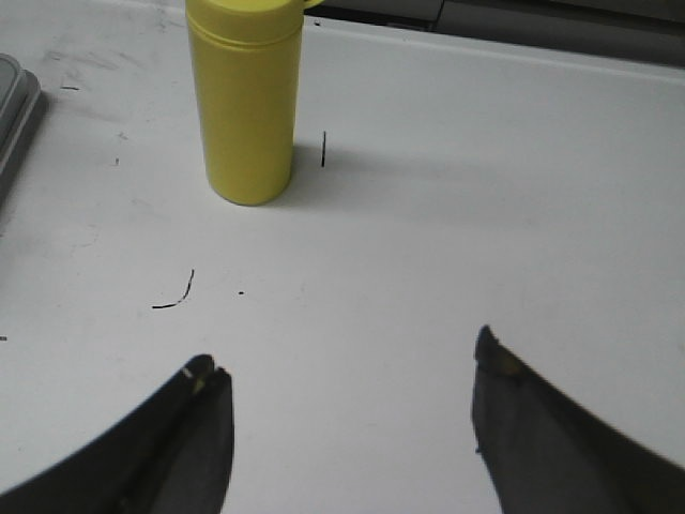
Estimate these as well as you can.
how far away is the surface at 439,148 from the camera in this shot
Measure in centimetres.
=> 45.8
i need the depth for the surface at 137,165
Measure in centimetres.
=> 40.3
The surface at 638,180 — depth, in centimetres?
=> 47.1
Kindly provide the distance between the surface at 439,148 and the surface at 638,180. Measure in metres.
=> 0.180
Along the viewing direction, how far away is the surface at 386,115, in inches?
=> 18.5
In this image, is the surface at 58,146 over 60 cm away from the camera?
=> no
